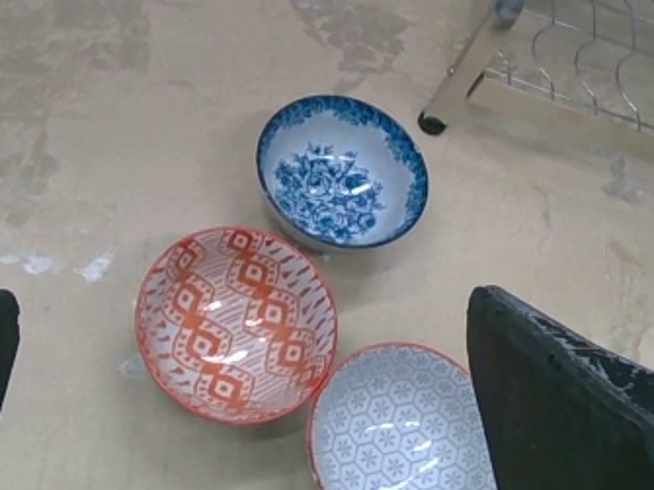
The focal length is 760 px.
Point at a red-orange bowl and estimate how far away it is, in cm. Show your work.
Position in the image: (233, 325)
Opposite edges: (135, 326), (338, 326)
Apparent size = 338 - 135 = 203 px
Physical size ≈ 11.7 cm
Depth = focal length * physical size / apparent size = 760 * 11.7 / 203 = 43.8 cm
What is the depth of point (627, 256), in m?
0.593
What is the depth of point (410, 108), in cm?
62.0
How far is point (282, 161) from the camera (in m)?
0.539
